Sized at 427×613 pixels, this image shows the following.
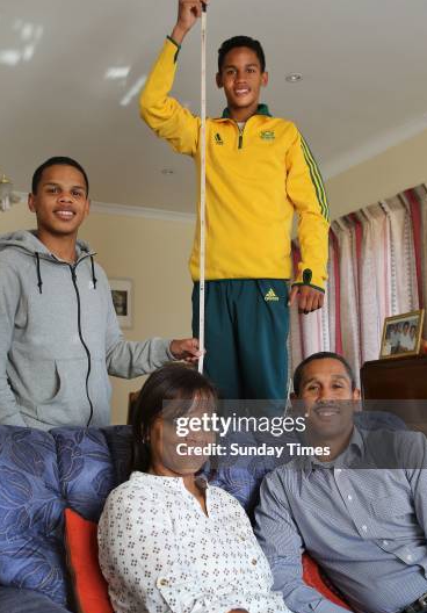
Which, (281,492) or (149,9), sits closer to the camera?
(281,492)

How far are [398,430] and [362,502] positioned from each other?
29 cm

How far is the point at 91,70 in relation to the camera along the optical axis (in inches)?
161

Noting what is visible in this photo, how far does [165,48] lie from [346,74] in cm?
196

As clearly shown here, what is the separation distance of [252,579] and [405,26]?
10.2ft

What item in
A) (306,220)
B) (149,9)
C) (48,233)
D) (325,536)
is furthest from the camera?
(149,9)

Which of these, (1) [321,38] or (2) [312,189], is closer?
(2) [312,189]

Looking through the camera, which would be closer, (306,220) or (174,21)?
(306,220)

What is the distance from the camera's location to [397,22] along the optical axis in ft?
12.0

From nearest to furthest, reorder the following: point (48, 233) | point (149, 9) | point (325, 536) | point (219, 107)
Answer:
point (325, 536) → point (48, 233) → point (149, 9) → point (219, 107)

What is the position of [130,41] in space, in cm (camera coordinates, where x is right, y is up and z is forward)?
(-44, 141, 377)

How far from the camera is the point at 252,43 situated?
267cm

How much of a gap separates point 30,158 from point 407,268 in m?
2.91

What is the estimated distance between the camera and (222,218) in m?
2.61

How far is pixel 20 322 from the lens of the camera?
79.0 inches

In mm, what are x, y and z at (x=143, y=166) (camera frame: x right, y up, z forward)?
(-555, 1104, 5584)

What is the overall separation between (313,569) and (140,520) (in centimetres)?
64

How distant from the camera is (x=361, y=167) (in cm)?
536

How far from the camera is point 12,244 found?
207 centimetres

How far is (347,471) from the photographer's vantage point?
1.87 metres

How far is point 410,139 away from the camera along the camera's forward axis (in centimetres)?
488

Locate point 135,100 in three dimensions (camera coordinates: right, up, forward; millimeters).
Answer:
(-494, 1298, 4462)

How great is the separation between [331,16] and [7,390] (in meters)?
2.64
